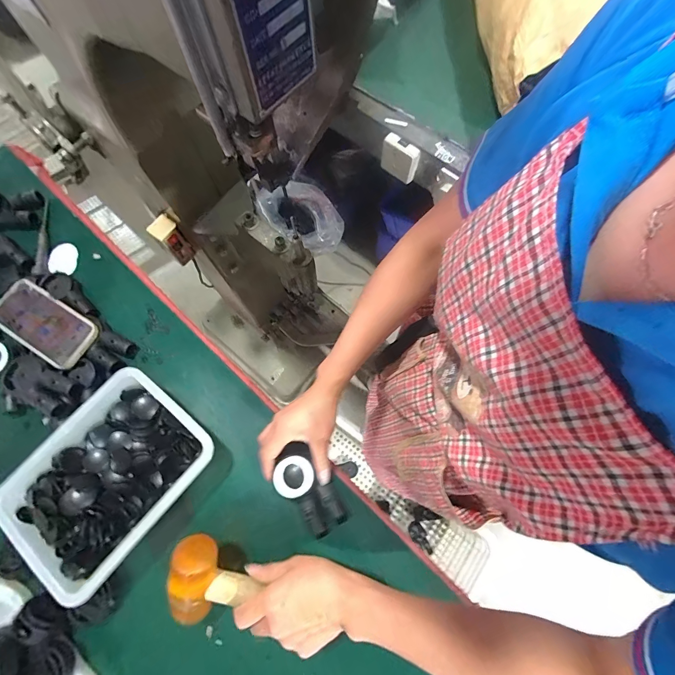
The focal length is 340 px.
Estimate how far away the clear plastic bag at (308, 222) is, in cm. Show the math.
Edge pixels: (262, 186), (335, 250)
Physical size ≈ 19.7 cm
Size in the image = √((335 − 262)² + (250 − 186)²) = 97 px
Distance from the camera = focal length × physical size / size in the image = 340 × 19.7 / 97 = 69.1 cm
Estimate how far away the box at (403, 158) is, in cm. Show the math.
Edge pixels: (382, 147), (417, 169)
Physical size ≈ 9.6 cm
Size in the image = √((417 − 382)² + (169 − 147)²) = 41 px
Distance from the camera = focal length × physical size / size in the image = 340 × 9.6 / 41 = 79.6 cm
